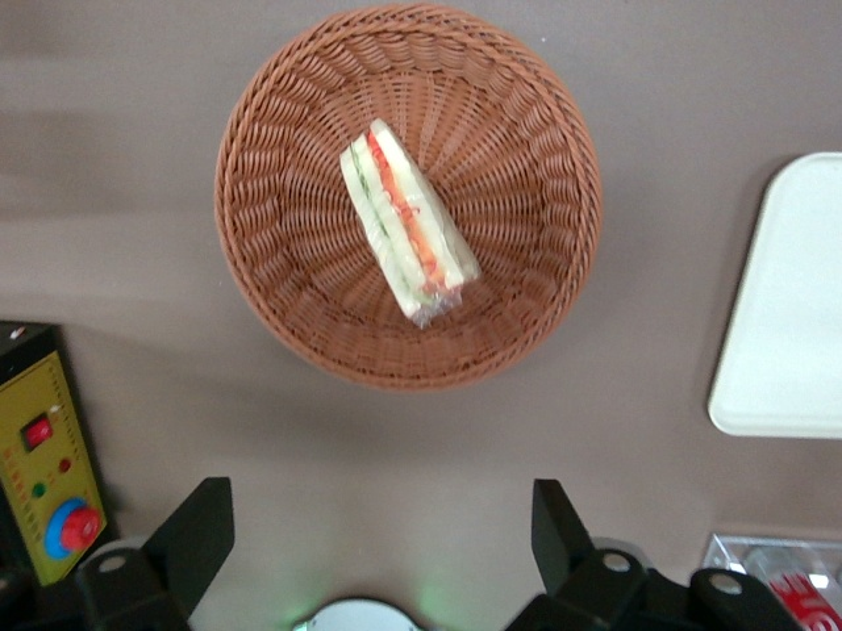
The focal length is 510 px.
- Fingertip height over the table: 310 mm.
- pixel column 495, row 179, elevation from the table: 16 mm.
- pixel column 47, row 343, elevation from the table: 21 mm.
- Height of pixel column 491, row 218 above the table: 15 mm.
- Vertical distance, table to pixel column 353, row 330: 23 mm.
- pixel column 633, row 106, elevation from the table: 0 mm.
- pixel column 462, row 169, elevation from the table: 21 mm.
